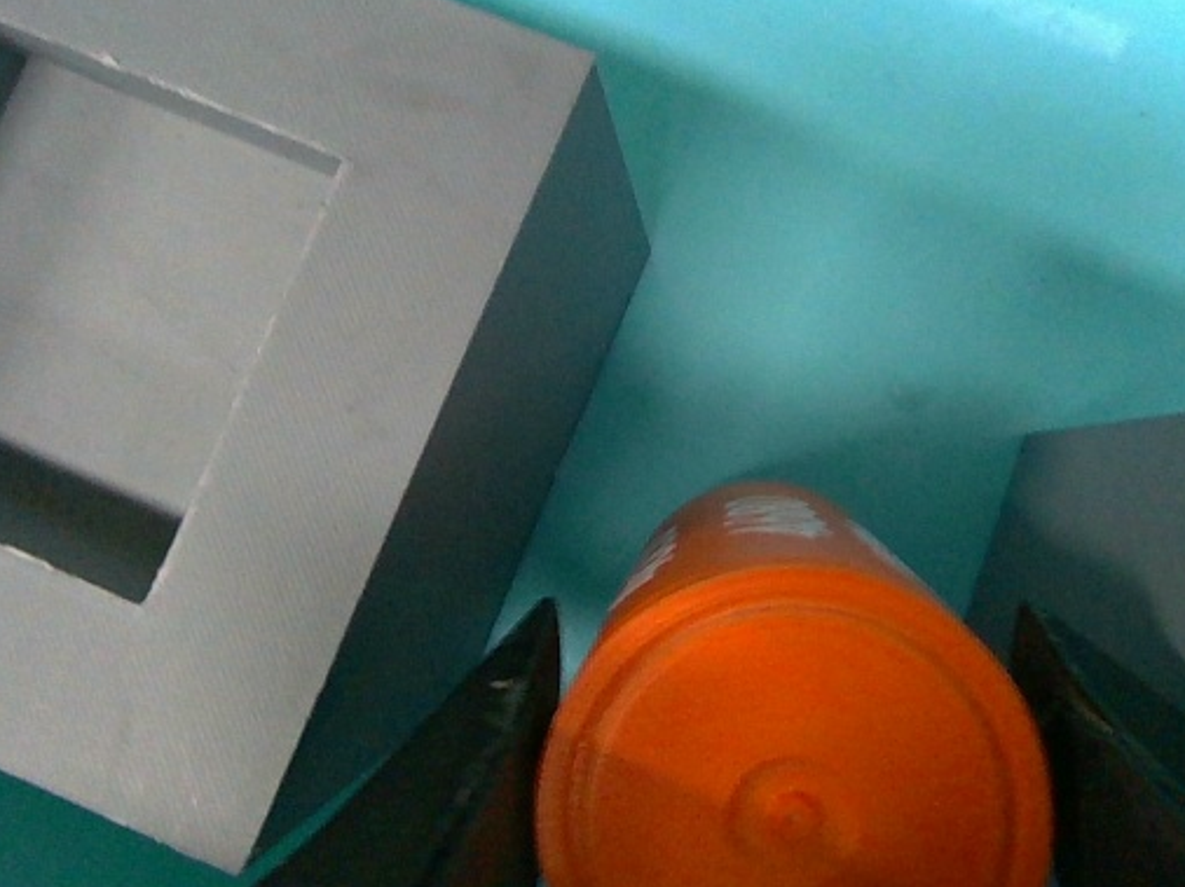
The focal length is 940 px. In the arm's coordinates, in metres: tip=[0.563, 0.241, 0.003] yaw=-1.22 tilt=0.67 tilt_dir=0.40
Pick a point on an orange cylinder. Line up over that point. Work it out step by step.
Orange cylinder: at (790, 766)
Going straight down, the gripper lands at: (766, 623)
Offset right in the image ~ 0.001 m
Offset up in the image ~ -0.011 m
Image right, in the arm's axes = (cos(yaw), sin(yaw)) = (cos(-1.22), sin(-1.22)) = (0.344, -0.939)
Image up, in the arm's axes = (-sin(yaw), cos(yaw)) = (0.939, 0.344)
Move = offset right * image right + offset up * image up = 0.001 * (0.344, -0.939) + (-0.011) * (0.939, 0.344) = (-0.010, -0.005) m
Goal = tip + move = (0.563, 0.241) + (-0.010, -0.005) = (0.553, 0.236) m
Distance to move = sqrt((-0.010)**2 + (-0.005)**2) = 0.011 m
Lined up before moving (within 0.02 m)? 0.011 < 0.02, so yes
